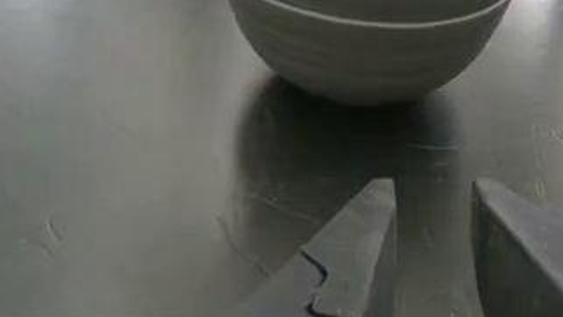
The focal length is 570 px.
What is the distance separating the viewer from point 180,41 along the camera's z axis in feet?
1.15

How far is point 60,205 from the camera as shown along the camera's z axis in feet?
0.84

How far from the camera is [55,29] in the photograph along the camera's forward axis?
357 millimetres

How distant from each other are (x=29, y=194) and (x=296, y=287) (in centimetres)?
22.1

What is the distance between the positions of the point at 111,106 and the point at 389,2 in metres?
0.16

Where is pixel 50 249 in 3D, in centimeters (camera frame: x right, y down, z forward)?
(-8.7, 3.4, 24.0)

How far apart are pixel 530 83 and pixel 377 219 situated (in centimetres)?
27.4

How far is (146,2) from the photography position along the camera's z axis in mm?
383

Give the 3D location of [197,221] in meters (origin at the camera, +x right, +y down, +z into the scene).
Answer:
(-0.033, 0.025, 0.248)

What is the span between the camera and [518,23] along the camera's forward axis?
0.37 metres

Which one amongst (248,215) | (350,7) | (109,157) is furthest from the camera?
(109,157)

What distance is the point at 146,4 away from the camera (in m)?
0.38

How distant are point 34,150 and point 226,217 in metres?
0.10

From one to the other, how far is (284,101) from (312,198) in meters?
0.07

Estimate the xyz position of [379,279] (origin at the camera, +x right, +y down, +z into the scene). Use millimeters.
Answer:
(13, 16, 74)

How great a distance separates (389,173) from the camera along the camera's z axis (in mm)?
266

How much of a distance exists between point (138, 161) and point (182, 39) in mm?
105

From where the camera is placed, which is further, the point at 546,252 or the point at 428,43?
the point at 428,43

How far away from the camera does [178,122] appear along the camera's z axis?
29.5 centimetres

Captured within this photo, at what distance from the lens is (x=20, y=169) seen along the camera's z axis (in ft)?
0.89

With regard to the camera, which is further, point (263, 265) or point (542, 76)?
point (542, 76)

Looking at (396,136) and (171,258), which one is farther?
(396,136)

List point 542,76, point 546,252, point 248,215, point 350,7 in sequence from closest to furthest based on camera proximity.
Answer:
point 546,252, point 350,7, point 248,215, point 542,76
